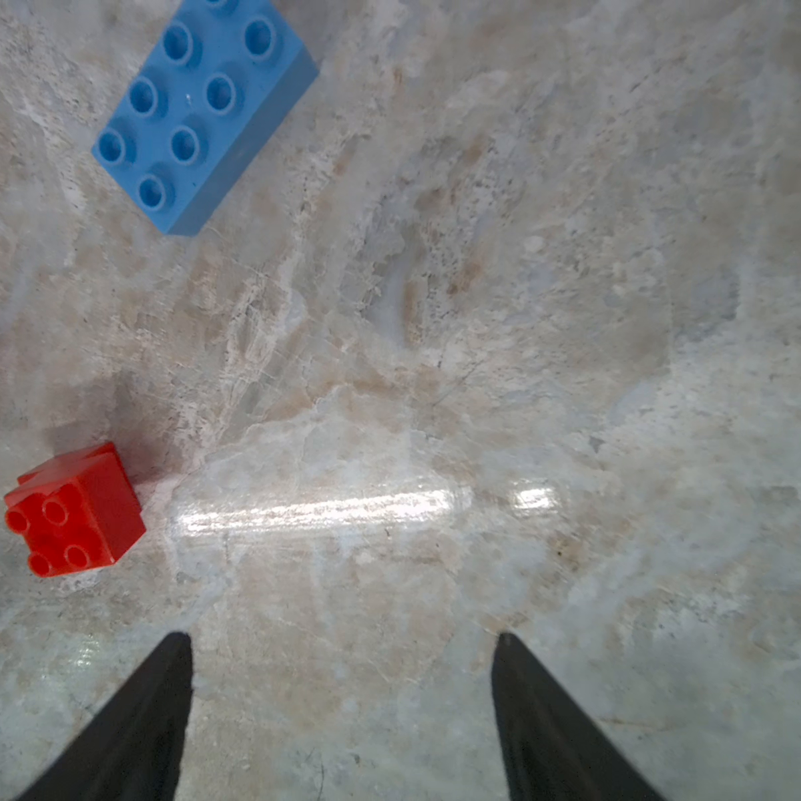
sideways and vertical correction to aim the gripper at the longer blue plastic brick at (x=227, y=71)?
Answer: Left: 34 mm; up: 108 mm
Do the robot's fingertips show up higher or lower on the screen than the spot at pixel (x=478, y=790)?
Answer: Higher
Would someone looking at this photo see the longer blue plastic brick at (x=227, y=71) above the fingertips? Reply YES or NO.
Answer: YES
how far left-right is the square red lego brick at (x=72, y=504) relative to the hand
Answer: Left: 92 mm
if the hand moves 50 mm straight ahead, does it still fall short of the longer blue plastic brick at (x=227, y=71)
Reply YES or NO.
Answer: YES
